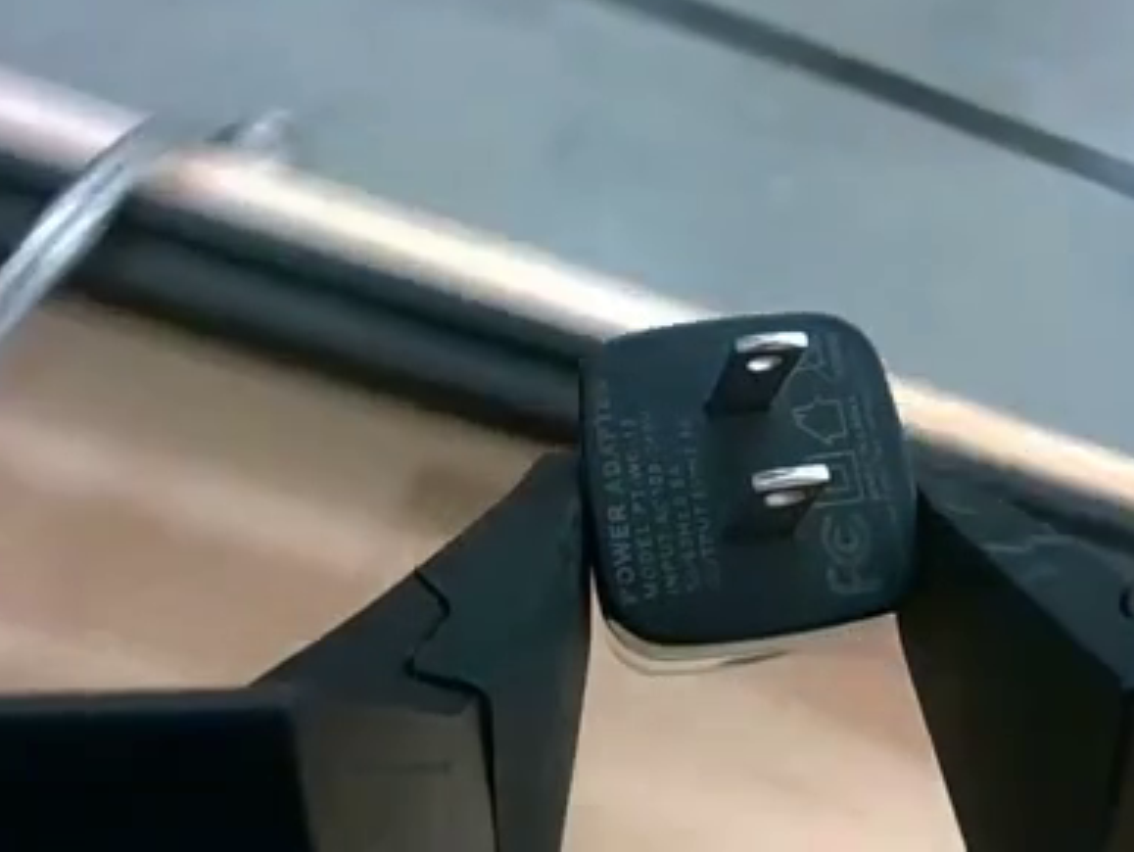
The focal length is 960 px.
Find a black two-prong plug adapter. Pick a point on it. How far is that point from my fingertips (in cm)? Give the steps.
Where the fingertips would meet: pixel (745, 498), depth ≈ 11.0 cm
Black two-prong plug adapter: pixel (744, 492), depth ≈ 9.0 cm
Ahead = object depth − fingertip depth = 9.0 − 11.0 = -2.0 cm
Right of the fingertips ≈ -0.2 cm
Down from the fingertips ≈ -0.4 cm
Distance = √(ahead² + right² + down²) = √((-2.0)² + (-0.2)² + (-0.4)²) = 2.0 cm
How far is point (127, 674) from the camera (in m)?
0.148
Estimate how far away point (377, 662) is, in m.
0.061
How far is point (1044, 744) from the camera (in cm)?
7.3
